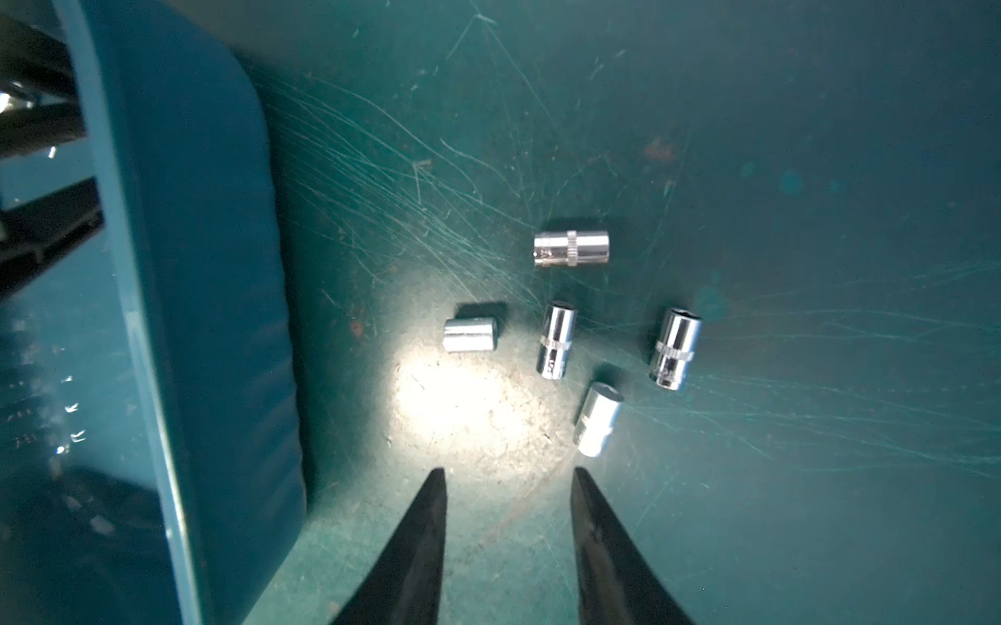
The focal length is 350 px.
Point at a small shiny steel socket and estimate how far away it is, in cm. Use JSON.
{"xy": [679, 330], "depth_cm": 12.4}
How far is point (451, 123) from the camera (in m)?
0.131
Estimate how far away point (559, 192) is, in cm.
13.0
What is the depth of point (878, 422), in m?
0.130
